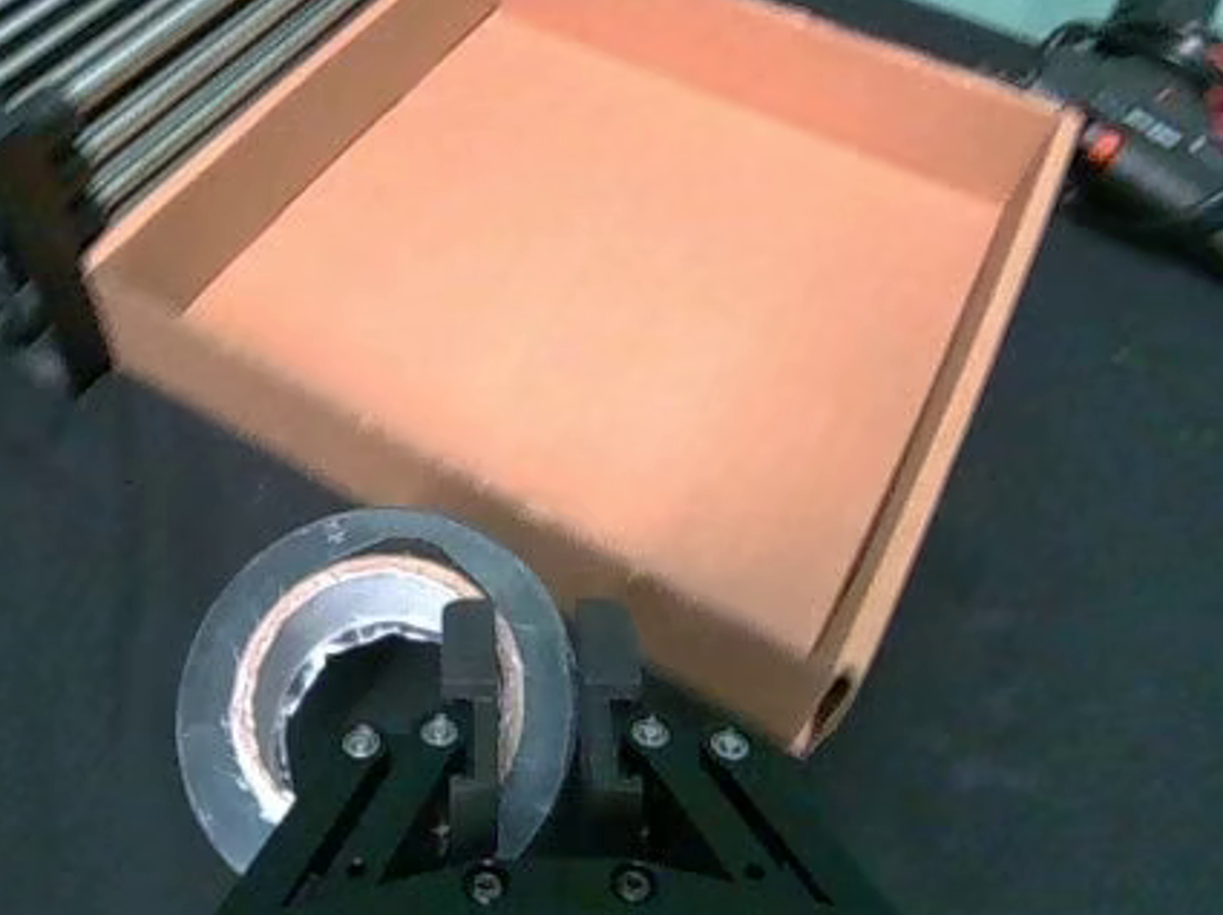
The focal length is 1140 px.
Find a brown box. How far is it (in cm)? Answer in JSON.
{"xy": [614, 260], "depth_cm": 33.2}
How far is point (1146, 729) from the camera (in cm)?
24.4
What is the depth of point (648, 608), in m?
0.233
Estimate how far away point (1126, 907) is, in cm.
22.0
